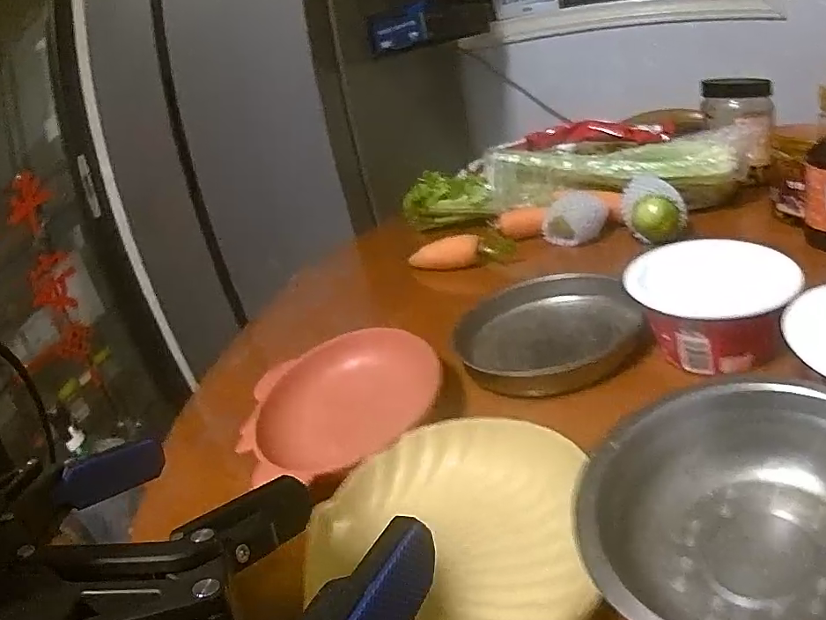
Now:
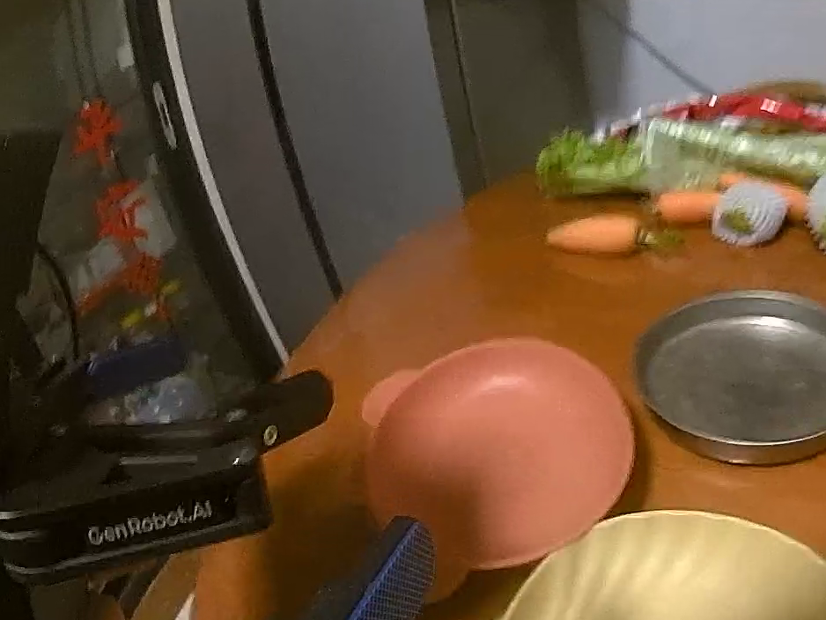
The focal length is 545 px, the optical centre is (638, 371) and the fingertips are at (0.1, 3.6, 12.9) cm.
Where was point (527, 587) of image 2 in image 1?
[352, 480]
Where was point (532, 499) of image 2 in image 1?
[367, 436]
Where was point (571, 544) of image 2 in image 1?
[386, 451]
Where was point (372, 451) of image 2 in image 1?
[257, 417]
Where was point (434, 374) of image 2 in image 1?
[306, 361]
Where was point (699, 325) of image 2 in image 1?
[520, 306]
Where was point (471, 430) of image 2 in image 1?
[330, 396]
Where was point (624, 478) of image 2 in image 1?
[428, 405]
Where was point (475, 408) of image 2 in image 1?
[334, 381]
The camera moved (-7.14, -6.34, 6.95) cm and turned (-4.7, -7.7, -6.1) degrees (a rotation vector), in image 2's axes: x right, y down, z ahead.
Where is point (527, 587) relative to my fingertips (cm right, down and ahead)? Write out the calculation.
Same point in image 1: (352, 480)
Lens distortion: significant, but it mostly cancels in the depth
Corrected for the turn = (352, 480) rotated by (4.7, 7.7, 6.1) degrees = (435, 404)
Shift in y = 404 - 587 = -183 px
Pixels from centre = 404 - 371 = 33 px
Depth = (focal length * move down - pixels from centre * move ahead) / shift = (545 * (-6.34) - 33 * 6.95) / (-183) = (-3455.3 - 229.35) / (-183) = -3684.65 / (-183) = 20.1 cm
Right of the camera ≈ -4.5 cm
Down from the camera ≈ 8.6 cm
Offset = (right, down, depth) - fingertips = (-4.5, 8.6, 20.1) - (0.1, 3.6, 12.9) = (-4.6, 5.0, 7.2) cm
Would the fingertips close on that exact spot? no
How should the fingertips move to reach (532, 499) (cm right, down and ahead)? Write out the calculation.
Same point in image 1: (367, 436)
Lens distortion: significant, but it mostly cancels in the depth
Corrected for the turn = (367, 436) rotated by (4.7, 7.7, 6.1) degrees = (451, 365)
Shift in y = 365 - 499 = -134 px
Pixels from centre = 365 - 371 = -6 px
Depth = (focal length * move down - pixels from centre * move ahead) / shift = (545 * (-6.34) - (-6) * 6.95) / (-134) = (-3455.3 - (-41.7)) / (-134) = -3413.6 / (-134) = 25.5 cm
Right of the camera ≈ -5.2 cm
Down from the camera ≈ 6.2 cm
Offset = (right, down, depth) - fingertips = (-5.2, 6.2, 25.5) - (0.1, 3.6, 12.9) = (-5.3, 2.6, 12.6) cm
Would the fingertips close on that exact spot? no
